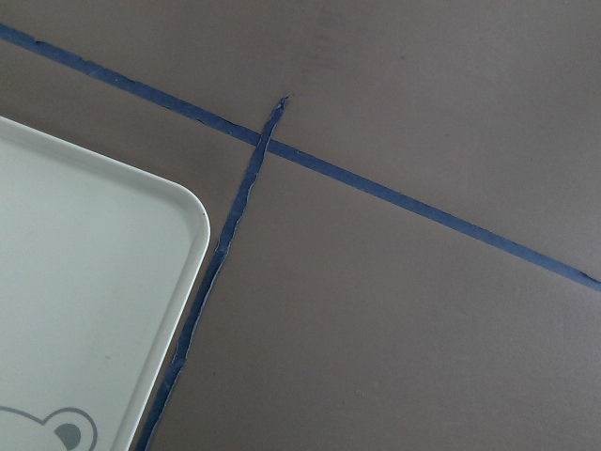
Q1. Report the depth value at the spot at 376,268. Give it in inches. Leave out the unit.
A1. 13.1

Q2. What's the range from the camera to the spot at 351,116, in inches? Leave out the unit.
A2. 13.3

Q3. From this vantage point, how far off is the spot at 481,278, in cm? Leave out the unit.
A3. 35.0

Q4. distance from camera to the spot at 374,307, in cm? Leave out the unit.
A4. 32.9

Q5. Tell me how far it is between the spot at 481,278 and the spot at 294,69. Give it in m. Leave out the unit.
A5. 0.220

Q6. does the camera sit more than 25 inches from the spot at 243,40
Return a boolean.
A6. False

